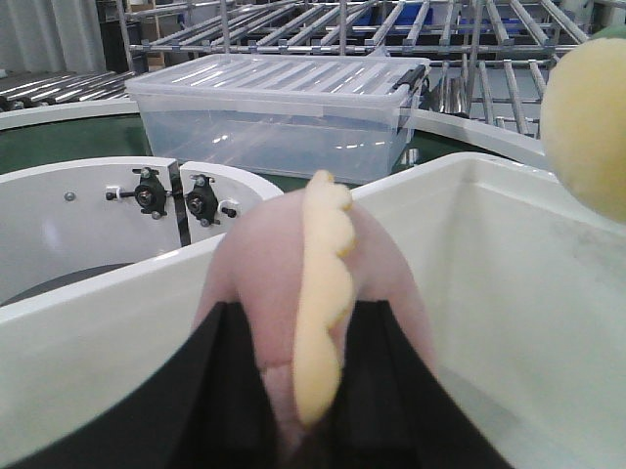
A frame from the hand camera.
The spot at pixel (320,363) has a depth from the camera of 3 inches.
Relative to the camera, the spot at pixel (58,276) sits at a depth of 37 inches.
The range from the camera to the spot at pixel (147,227) is 40 inches.
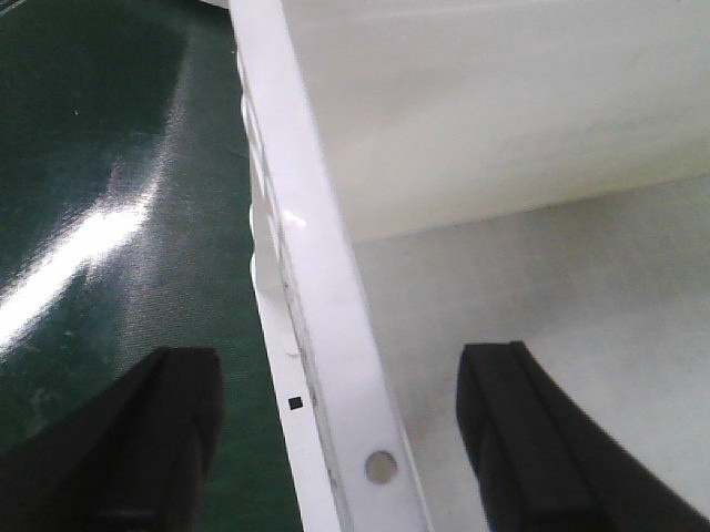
The spot at pixel (492,466) has a depth from the camera of 3 inches.
Relative to the camera, the spot at pixel (213,166) sits at a depth of 15 inches.
The range from the camera to the spot at pixel (604,234) is 15 inches.
